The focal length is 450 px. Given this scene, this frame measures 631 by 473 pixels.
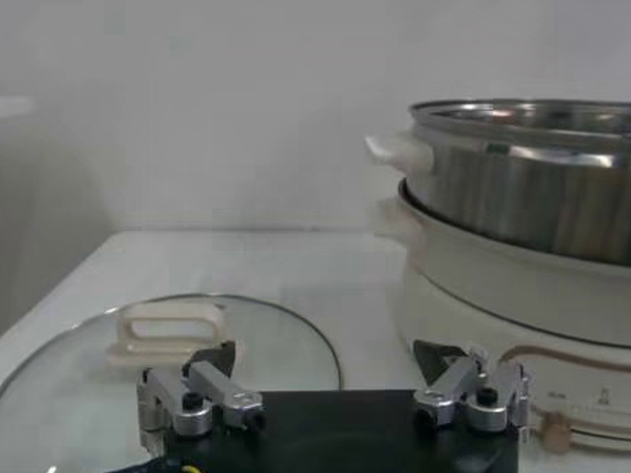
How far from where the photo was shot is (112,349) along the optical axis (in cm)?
36.6

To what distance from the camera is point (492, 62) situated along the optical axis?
2.100 feet

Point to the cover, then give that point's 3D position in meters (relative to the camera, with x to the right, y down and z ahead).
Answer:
(157, 357), at (-0.132, 0.101, 0.363)

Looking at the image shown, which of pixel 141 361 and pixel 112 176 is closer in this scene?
pixel 141 361

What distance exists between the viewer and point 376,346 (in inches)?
17.33

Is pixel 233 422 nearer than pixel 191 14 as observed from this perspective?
Yes

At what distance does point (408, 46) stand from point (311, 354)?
453 millimetres

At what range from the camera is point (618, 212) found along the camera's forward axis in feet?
0.818

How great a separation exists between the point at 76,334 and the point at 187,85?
1.250 ft

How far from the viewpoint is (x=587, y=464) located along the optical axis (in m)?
0.309

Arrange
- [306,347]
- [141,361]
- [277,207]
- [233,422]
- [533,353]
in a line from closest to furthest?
[233,422] < [533,353] < [141,361] < [306,347] < [277,207]

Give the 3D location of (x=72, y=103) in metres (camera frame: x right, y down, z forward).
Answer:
(-0.361, -0.197, 0.646)

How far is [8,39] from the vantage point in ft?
2.010

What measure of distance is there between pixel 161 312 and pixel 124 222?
420 mm

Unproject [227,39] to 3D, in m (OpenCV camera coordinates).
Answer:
(-0.124, -0.275, 0.621)

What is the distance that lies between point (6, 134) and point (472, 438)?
2.513ft

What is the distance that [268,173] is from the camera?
2.272 feet

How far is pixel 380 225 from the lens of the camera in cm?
37.8
